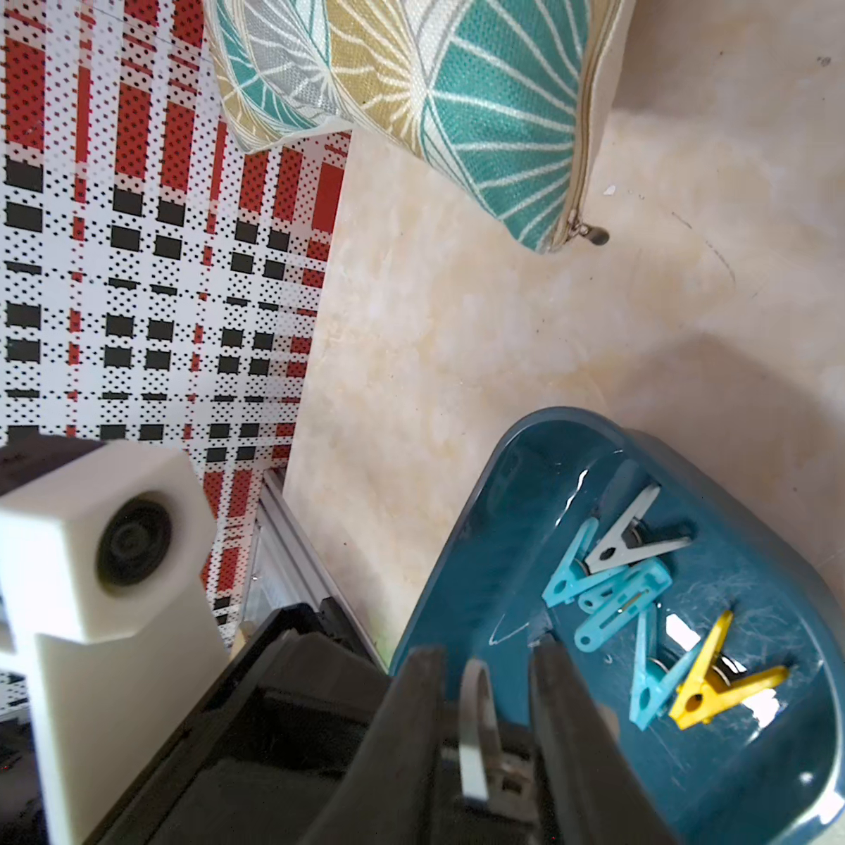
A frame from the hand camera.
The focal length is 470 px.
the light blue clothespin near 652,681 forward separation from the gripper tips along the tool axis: 8.7 centimeters
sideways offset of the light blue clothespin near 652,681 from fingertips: Right by 7.6 centimeters
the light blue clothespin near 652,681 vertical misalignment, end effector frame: Down by 11.7 centimeters
